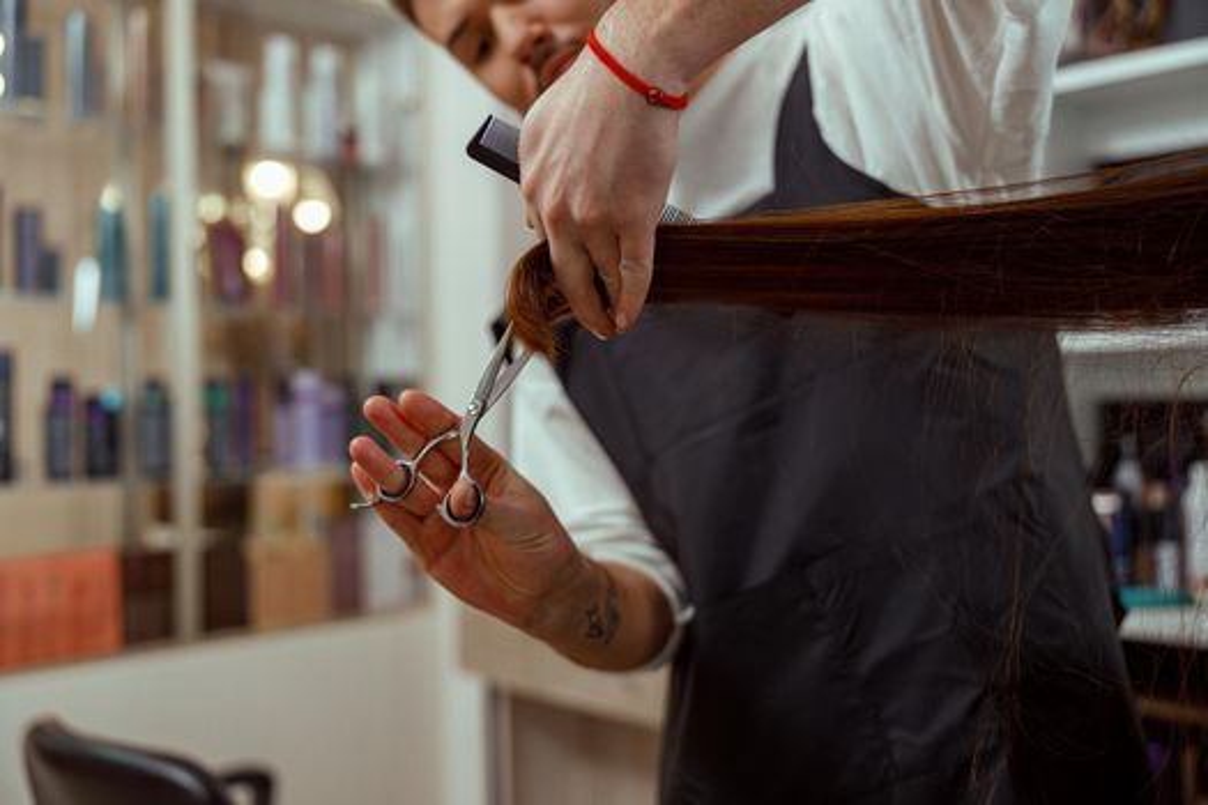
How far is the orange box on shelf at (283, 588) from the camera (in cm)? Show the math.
Edges: (288, 534), (288, 628)
Physical size ~ 20.5 cm
Size in pixels = 628 - 534 = 94 px
Focal length ~ 1170 px
Distance = focal length * physical size / size in pixels = 1170 * 20.5 / 94 = 255.2 cm
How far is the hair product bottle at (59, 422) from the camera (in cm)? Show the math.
Edges: (59, 376), (59, 481)
Physical size ~ 20.4 cm
Size in pixels = 481 - 376 = 105 px
Distance = focal length * physical size / size in pixels = 1170 * 20.4 / 105 = 227.3 cm
